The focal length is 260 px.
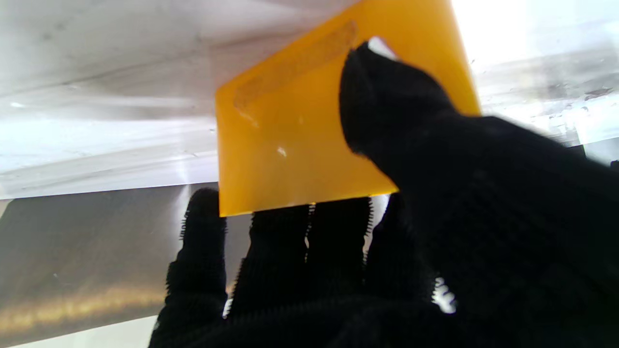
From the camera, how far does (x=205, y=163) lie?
0.280 metres

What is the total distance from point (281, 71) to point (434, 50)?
0.055m

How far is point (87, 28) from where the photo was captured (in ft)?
0.250

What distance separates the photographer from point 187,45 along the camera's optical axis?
9.0cm

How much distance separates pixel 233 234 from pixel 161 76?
350 millimetres

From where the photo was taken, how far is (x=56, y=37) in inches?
3.06

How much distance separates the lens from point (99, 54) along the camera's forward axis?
0.088 metres

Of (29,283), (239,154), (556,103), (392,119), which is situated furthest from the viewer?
(29,283)

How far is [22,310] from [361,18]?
46.6 centimetres

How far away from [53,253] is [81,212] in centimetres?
5.7

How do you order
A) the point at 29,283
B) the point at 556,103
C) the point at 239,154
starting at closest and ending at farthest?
the point at 239,154 < the point at 556,103 < the point at 29,283

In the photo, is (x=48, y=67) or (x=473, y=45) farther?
(x=473, y=45)

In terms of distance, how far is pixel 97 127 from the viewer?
147 millimetres

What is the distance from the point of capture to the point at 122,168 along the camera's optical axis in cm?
25.2

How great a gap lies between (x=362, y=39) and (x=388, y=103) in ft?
0.099

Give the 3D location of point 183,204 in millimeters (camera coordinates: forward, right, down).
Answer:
(406, -192, 46)

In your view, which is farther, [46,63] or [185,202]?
[185,202]

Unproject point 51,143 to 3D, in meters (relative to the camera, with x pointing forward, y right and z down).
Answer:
(0.161, -0.159, -0.020)

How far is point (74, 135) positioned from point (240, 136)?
0.377 ft

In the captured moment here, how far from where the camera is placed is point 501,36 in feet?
0.369

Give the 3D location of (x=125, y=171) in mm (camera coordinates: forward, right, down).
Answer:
(263, -183, -4)

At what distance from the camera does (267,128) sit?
107 millimetres

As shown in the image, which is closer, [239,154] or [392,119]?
[392,119]
